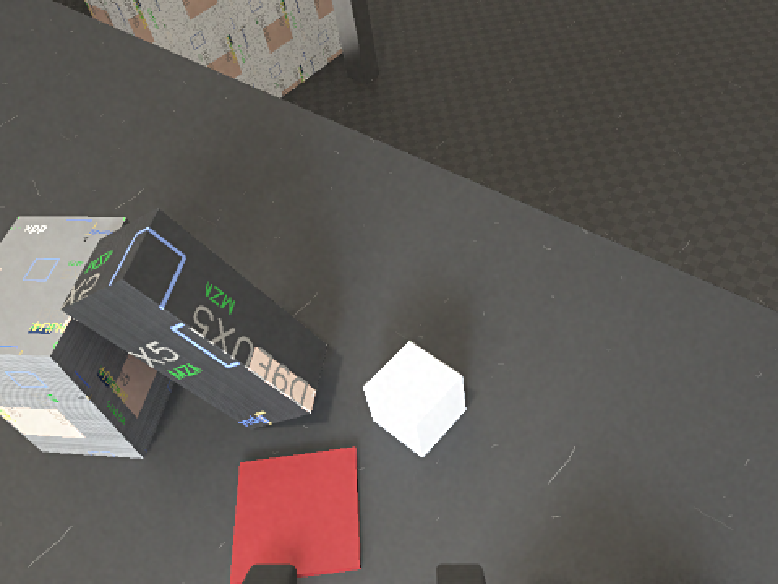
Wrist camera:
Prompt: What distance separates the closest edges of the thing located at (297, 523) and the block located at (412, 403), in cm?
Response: 1.7

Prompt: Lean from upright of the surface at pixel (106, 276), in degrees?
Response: 61

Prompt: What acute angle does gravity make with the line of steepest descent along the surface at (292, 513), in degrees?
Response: 90

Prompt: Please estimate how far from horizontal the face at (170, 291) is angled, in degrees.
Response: 61

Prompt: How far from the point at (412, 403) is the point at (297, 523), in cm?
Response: 7.7

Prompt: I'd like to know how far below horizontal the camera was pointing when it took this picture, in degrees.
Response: 49

